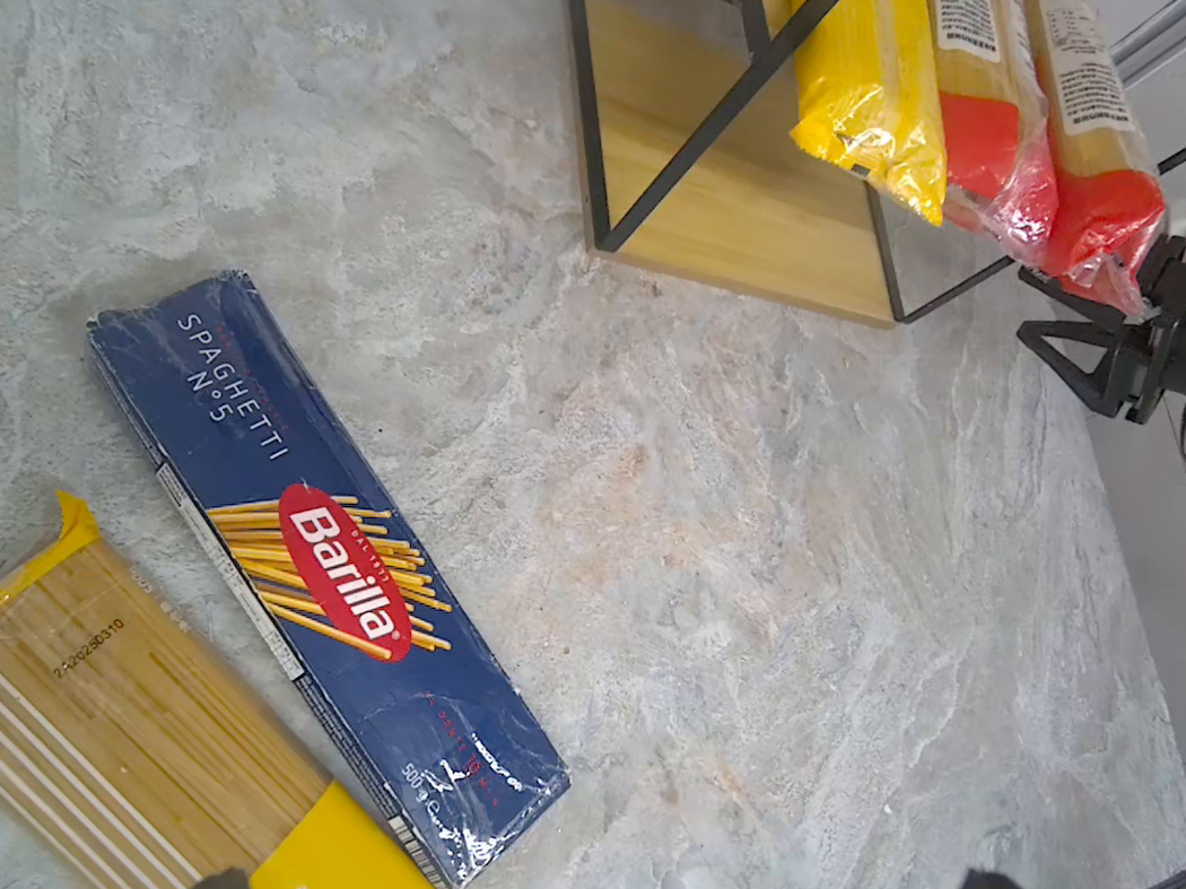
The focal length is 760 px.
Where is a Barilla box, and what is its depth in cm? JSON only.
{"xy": [306, 534], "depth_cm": 32.2}
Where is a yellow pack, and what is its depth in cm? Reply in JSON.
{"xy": [871, 111], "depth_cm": 34.1}
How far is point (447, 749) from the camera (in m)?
0.328
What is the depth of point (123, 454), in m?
0.327
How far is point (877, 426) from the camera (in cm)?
60.3
